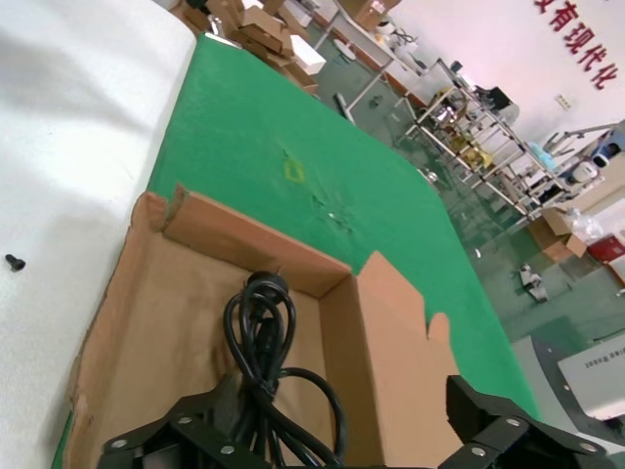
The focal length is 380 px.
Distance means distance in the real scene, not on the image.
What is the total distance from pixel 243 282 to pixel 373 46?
8.876 ft

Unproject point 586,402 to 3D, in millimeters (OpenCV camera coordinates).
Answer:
(1373, 835, 1911)

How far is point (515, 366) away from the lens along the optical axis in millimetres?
594

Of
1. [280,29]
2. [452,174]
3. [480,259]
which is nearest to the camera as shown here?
[280,29]

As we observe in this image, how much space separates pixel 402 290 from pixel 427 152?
13.652ft

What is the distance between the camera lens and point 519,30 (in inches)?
179.26

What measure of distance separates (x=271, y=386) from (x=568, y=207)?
19.752 ft

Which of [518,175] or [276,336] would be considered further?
[518,175]

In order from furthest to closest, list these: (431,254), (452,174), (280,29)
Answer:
(452,174), (280,29), (431,254)

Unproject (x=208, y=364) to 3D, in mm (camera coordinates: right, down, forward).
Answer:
(-78, 94, 281)

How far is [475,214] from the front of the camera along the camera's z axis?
3975 mm

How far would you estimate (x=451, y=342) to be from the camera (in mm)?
526

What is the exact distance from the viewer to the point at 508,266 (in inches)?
141.84

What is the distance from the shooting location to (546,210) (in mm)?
4949

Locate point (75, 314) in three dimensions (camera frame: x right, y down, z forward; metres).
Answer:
(-0.158, 0.051, 0.251)

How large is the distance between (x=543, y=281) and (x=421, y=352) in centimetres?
418.5

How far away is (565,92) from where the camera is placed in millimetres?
4920

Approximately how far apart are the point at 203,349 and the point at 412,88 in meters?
5.296

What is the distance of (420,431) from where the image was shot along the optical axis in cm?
33.5

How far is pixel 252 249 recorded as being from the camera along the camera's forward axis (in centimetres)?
34.5

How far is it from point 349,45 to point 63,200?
4945mm

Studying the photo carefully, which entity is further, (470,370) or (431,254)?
(431,254)

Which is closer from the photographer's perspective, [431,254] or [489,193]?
[431,254]
